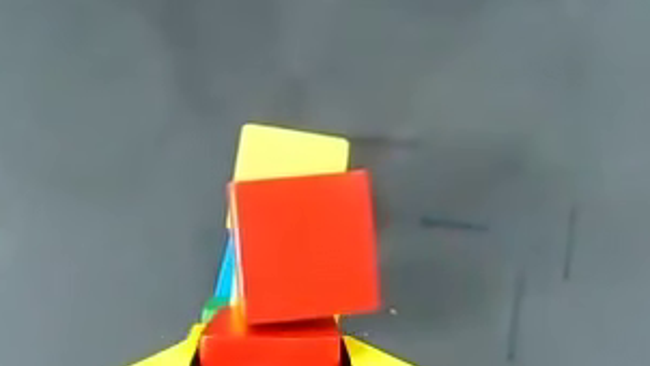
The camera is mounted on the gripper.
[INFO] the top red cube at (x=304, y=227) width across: 2.9 centimeters
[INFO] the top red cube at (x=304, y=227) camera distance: 9.4 centimeters
